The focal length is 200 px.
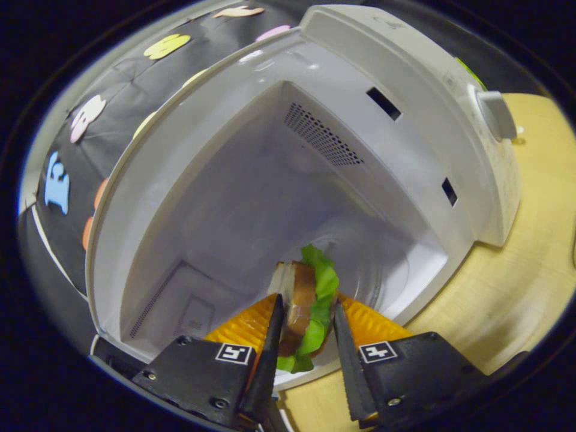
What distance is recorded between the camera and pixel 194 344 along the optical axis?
0.056 meters

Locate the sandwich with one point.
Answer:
[306,300]

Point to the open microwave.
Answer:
[345, 120]

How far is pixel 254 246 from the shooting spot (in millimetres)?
302

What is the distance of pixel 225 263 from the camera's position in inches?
11.76

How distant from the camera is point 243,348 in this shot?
0.194ft
